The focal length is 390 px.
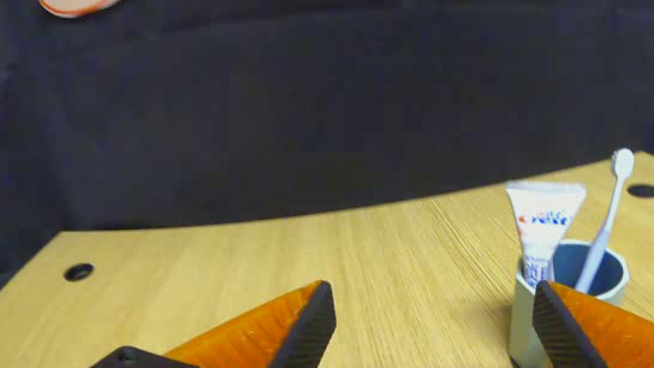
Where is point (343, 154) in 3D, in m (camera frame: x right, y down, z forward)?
(0.024, -0.049, 0.568)

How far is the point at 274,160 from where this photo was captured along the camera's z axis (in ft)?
1.872

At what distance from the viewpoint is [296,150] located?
563mm

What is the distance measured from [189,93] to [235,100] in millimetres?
70

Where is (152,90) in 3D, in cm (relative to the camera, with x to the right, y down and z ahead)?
(-26.3, -13.9, 50.8)

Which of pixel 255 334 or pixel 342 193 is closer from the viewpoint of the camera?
pixel 255 334

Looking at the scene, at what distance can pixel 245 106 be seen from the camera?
0.526 m

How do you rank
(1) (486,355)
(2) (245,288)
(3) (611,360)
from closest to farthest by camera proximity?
(3) (611,360)
(1) (486,355)
(2) (245,288)

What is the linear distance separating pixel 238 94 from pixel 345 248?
287mm

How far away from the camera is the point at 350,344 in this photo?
378 millimetres

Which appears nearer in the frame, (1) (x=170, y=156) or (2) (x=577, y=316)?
(2) (x=577, y=316)

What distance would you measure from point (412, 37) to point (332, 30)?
0.371 feet

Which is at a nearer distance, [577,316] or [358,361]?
[577,316]

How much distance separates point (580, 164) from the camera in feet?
1.971

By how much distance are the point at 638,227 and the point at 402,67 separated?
456 millimetres

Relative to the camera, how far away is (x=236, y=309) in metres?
0.476

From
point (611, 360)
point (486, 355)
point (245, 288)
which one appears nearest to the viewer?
point (611, 360)

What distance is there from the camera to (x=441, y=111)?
0.539 meters

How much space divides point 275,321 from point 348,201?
1.610 ft

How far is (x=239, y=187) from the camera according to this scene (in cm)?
59.2

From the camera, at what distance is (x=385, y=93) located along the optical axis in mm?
523

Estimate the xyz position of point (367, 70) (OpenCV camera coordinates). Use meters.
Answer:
(0.052, -0.177, 0.506)

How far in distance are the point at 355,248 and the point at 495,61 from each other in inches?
14.81
